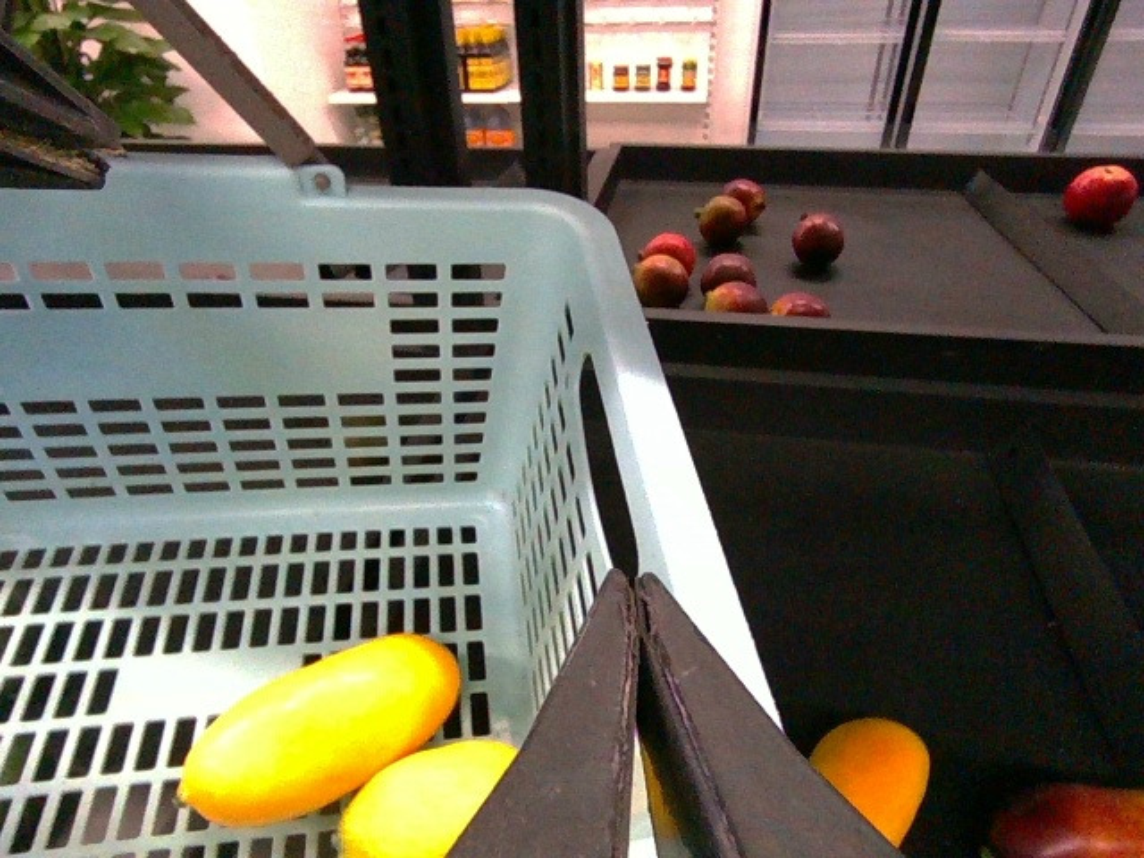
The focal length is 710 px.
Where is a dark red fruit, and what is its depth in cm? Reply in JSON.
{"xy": [728, 267], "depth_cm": 97.9}
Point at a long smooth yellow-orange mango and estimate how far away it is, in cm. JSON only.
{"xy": [308, 737], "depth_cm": 28.4}
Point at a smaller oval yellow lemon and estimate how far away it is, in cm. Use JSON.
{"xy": [422, 799], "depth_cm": 27.9}
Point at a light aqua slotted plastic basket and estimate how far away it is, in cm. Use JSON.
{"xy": [292, 429], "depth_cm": 37.2}
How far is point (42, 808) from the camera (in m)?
0.298
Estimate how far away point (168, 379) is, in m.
0.337
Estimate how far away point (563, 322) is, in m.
0.309
